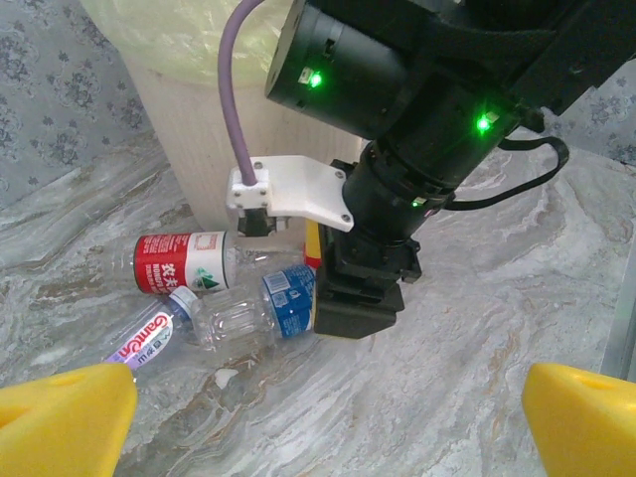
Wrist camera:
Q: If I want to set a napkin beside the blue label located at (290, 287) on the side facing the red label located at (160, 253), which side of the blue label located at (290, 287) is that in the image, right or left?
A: left
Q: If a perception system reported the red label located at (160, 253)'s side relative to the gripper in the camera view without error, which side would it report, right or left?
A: left
